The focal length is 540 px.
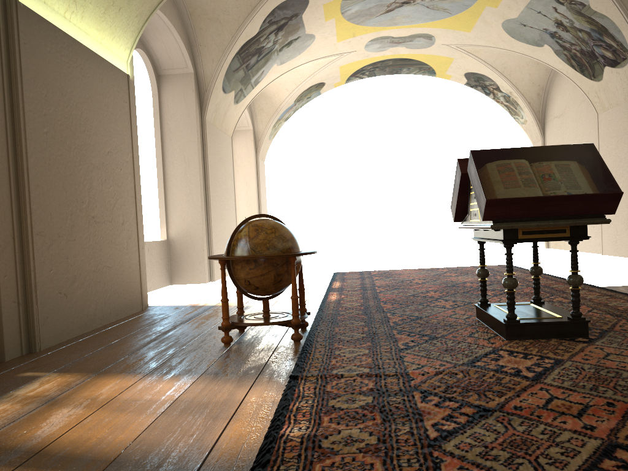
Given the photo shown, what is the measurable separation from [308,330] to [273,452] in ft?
12.1

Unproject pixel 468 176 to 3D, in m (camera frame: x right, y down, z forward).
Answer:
(1.77, -0.80, 6.23)

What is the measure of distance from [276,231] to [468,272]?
306 inches

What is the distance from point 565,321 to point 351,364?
88.1 inches

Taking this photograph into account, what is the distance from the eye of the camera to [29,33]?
6.34 meters

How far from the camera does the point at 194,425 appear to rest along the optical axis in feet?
11.6

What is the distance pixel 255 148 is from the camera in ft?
70.8

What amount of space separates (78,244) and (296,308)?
328cm

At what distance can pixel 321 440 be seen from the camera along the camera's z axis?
10.2ft

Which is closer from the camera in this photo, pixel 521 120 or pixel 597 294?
pixel 597 294

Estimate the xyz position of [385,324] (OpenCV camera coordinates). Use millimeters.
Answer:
(878, 955, 6680)

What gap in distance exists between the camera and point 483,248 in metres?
6.60

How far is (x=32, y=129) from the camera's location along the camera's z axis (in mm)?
6300

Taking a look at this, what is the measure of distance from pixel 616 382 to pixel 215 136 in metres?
12.7

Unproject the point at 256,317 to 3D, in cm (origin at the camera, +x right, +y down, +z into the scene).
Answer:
(-68, 83, 634)

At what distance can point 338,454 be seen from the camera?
2.92 meters

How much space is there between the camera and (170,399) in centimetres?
414

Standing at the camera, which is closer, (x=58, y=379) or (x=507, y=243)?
(x=58, y=379)

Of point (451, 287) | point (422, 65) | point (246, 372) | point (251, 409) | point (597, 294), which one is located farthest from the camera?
point (422, 65)

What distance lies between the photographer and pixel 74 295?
706 centimetres

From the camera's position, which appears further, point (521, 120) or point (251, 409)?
point (521, 120)

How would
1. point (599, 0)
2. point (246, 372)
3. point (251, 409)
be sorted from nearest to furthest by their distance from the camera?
point (251, 409), point (246, 372), point (599, 0)

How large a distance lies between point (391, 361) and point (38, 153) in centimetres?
474
